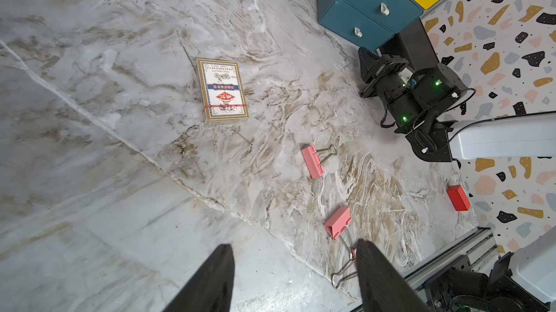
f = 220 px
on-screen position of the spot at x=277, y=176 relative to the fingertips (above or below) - Above.
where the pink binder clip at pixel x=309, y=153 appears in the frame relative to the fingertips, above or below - Above.
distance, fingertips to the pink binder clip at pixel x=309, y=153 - 270 mm.
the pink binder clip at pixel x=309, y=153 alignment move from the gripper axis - Right: 23 mm / down: 109 mm.
